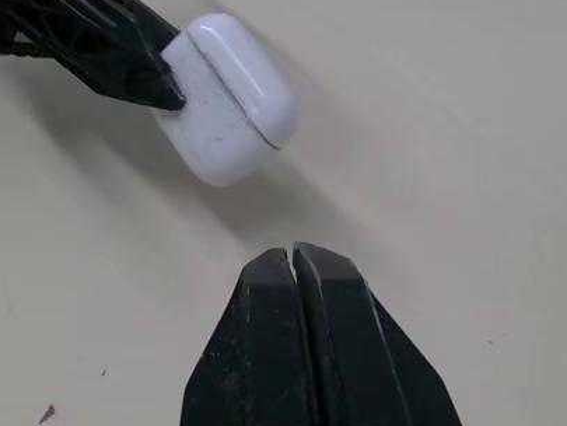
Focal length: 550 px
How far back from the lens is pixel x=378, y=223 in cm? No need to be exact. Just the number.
25
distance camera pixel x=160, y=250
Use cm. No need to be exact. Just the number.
23
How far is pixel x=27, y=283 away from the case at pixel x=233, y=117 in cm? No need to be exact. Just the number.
11
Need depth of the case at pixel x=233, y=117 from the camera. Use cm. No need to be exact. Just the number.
17
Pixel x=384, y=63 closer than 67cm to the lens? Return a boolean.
true
